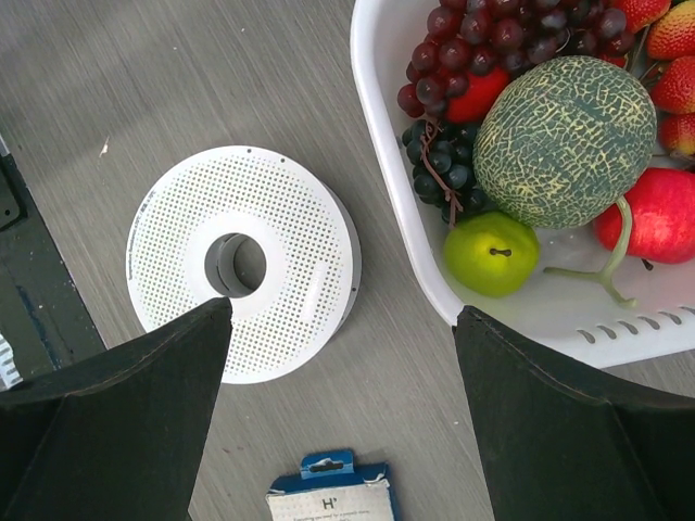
**What depth does the camera see the surface at 201,55 at?**
I'd say 423 mm.

**How much farther than the surface at 671,405 is the surface at 84,22 from the camera?**
It's 377 mm farther away.

**What's the as-the-crow-flies distance from the surface at 563,29 to the surface at 20,130?**
They're about 529 mm apart.

**What depth would a depth sensor at the camera report for the surface at 326,381?**
Around 414 mm.

**I'd like the distance from the camera to the surface at 20,130.**
About 453 mm.

**How far does the surface at 563,29 lie from the point of view of this shot?**
Roughly 292 mm.

